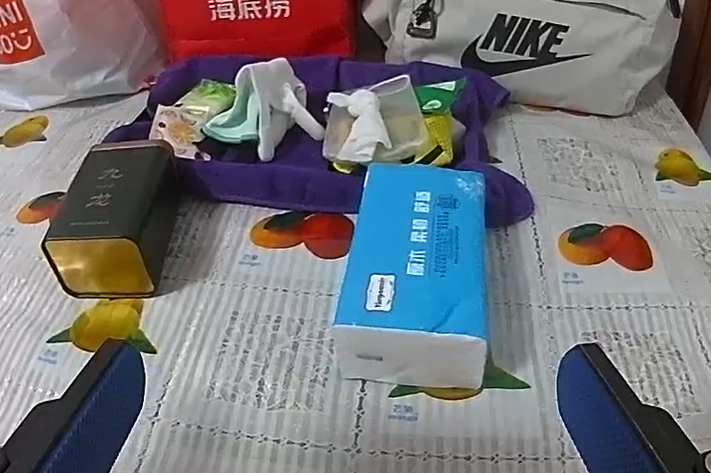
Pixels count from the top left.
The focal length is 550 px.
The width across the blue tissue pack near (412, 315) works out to 84 mm.
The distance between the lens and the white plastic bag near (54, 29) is 530 mm.
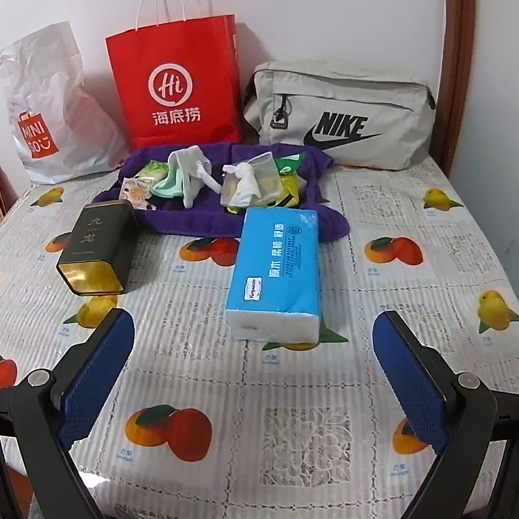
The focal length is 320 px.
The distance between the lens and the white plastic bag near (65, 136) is 508 mm.
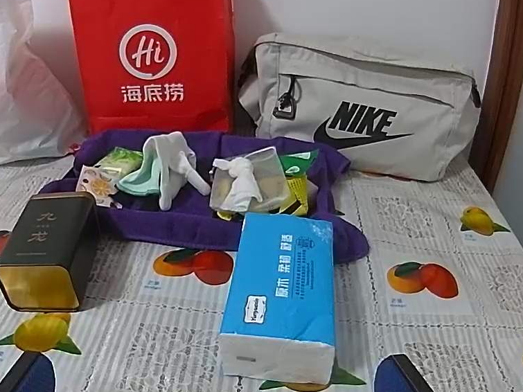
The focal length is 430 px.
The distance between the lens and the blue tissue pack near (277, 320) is 312 mm.
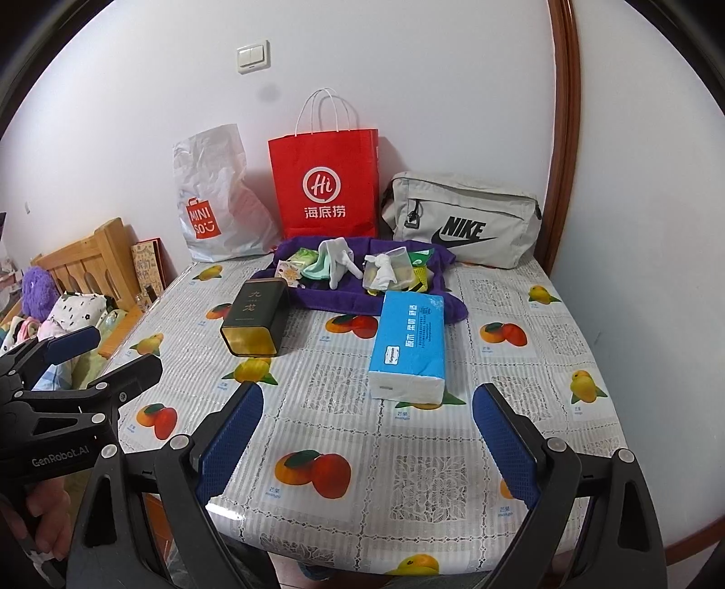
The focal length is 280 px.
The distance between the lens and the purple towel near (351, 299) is 449 mm.
